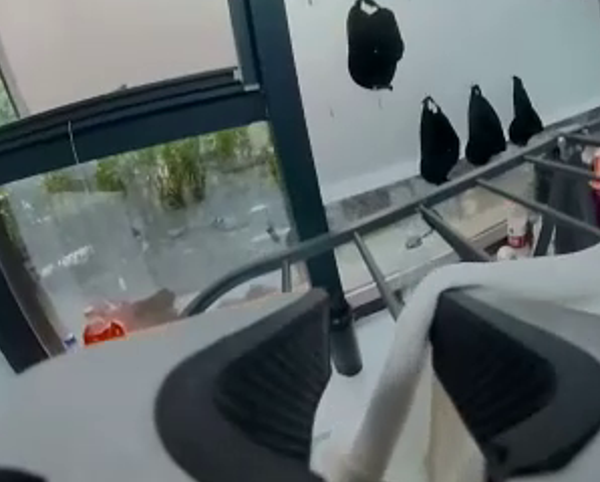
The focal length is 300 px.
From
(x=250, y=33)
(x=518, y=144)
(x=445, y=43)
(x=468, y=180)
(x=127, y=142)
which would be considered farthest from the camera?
(x=518, y=144)

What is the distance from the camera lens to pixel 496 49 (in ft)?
2.370

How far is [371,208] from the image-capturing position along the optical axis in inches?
34.37

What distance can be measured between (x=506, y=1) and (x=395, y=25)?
0.486 m

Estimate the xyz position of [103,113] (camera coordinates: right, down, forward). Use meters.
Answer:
(-0.432, -0.237, 0.586)

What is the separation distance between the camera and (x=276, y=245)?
868 mm

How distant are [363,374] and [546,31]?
1346mm

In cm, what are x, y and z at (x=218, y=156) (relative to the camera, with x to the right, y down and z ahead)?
(-20.9, -20.1, 75.2)

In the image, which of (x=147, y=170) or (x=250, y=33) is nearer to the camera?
(x=250, y=33)

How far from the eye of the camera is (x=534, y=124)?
2.690 ft

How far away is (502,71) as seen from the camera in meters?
0.758

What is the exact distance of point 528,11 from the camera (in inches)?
26.54

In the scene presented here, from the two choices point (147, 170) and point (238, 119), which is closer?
point (238, 119)

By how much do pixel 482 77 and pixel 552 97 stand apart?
1.379 ft

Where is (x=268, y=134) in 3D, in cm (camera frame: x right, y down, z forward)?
(-7.7, -23.5, 66.6)

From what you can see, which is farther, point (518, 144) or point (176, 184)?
point (518, 144)

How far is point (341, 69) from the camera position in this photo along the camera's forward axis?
0.689 metres

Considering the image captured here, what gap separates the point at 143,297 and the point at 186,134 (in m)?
0.520

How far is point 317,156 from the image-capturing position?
0.775m

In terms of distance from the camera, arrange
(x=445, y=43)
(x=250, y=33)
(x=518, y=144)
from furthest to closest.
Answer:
1. (x=518, y=144)
2. (x=445, y=43)
3. (x=250, y=33)

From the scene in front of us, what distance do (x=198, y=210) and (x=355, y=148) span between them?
1.470ft

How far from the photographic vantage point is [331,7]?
0.614 meters

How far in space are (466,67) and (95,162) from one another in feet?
3.571
